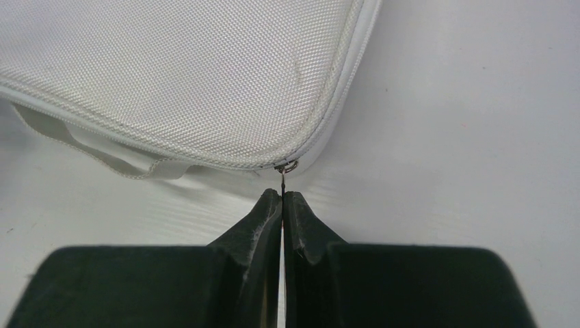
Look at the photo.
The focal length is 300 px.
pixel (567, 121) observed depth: 0.218 m
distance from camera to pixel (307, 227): 0.095 m
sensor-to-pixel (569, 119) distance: 0.218 m
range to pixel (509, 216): 0.206 m
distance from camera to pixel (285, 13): 0.144 m
